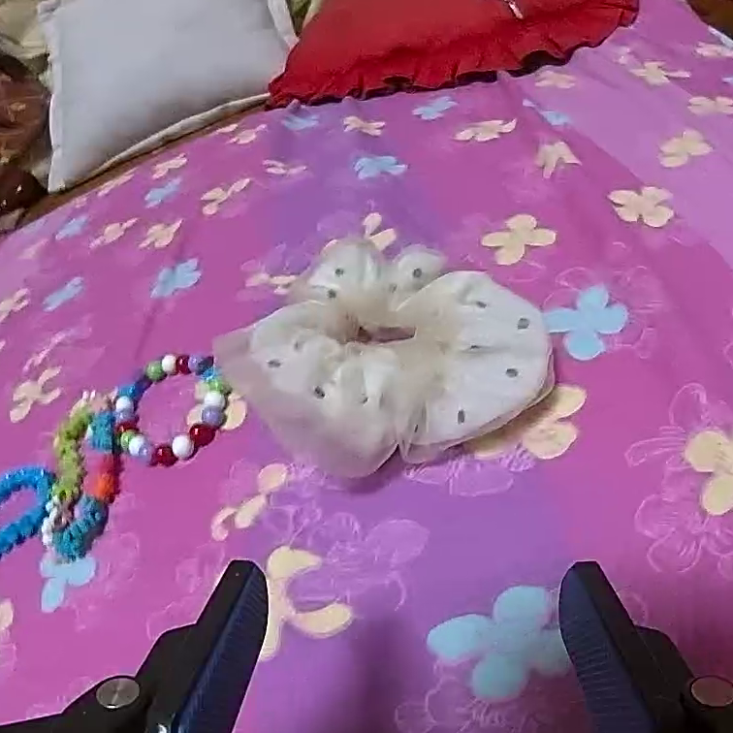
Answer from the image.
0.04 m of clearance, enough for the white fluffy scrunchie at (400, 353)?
no
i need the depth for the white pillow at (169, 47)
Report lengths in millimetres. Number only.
666
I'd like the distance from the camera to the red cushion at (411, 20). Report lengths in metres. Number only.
0.476
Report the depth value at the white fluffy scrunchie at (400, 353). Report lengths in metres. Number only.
0.207
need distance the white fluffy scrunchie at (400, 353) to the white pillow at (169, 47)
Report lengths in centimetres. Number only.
75.3
